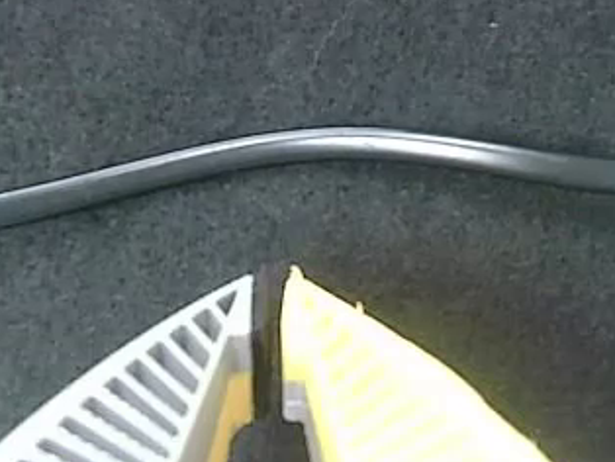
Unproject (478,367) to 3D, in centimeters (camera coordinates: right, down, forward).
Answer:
(2.1, 1.6, 10.9)

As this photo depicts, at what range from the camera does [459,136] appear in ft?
0.359

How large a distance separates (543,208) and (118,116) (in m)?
0.054

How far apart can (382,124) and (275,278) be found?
0.024m

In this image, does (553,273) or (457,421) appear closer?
(457,421)

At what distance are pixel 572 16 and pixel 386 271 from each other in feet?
0.129

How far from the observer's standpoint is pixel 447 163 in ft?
0.355

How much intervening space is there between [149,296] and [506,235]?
4.5 cm

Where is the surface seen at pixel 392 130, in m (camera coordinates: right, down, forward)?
(0.011, -0.013, 0.110)

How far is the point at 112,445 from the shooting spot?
0.276ft

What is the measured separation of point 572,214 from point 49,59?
0.069 meters

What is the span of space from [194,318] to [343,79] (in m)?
0.035

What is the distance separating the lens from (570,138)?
0.109m

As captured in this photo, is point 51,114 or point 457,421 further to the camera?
point 51,114

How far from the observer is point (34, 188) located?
0.112m

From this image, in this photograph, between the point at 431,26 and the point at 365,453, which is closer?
the point at 365,453

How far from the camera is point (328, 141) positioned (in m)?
0.110

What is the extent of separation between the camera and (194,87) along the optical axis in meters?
0.111

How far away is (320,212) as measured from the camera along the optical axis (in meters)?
0.110

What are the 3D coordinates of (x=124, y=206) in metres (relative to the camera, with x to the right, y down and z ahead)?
(-0.023, -0.003, 0.112)

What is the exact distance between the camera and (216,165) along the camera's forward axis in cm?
11.1
